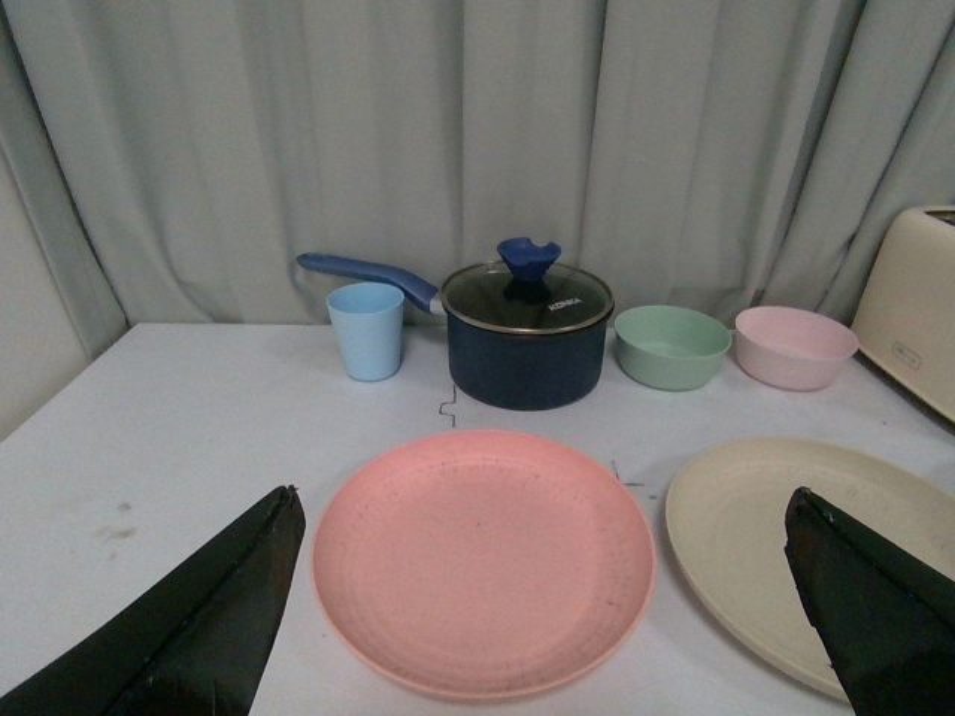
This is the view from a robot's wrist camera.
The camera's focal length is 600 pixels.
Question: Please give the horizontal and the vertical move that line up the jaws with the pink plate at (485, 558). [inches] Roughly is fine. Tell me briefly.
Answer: 0 inches to the left and 10 inches down.

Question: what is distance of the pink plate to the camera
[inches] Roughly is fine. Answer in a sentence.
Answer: I'd say 16 inches.

